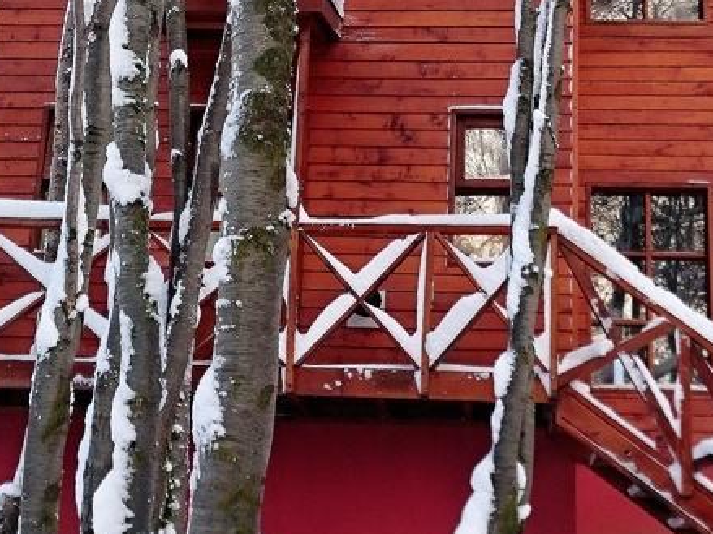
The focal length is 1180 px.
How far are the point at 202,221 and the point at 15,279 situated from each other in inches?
191

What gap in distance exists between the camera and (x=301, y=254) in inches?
348

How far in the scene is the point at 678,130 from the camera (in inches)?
434

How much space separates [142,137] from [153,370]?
0.97 meters

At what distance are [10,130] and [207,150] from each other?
5.50m

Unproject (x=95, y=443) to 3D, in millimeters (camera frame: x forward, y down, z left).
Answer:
(5539, 820, 1217)

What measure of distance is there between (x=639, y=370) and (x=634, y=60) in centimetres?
406

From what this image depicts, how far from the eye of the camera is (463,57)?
10.1 m

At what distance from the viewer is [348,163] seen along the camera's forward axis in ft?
33.2

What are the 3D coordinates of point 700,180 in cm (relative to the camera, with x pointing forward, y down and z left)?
(1089, -81, -321)

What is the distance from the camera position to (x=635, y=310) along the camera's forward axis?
11008 mm

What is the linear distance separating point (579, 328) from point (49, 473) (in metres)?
6.02

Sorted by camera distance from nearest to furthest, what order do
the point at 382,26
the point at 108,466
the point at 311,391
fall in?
the point at 108,466, the point at 311,391, the point at 382,26

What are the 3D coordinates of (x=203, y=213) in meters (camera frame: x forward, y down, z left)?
(5.40, -0.25, 0.70)

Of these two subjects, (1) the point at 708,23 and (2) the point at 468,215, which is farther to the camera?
(1) the point at 708,23

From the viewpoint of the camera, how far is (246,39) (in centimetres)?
297

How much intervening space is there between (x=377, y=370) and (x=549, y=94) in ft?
7.55

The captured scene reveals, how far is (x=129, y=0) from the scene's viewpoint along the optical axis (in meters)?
4.76

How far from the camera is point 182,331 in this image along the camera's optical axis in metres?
5.11

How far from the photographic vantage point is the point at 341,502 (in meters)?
9.08

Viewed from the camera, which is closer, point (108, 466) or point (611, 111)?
point (108, 466)

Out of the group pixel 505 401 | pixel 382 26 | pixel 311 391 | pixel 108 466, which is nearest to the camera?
pixel 108 466

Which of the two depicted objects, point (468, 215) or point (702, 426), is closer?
point (468, 215)
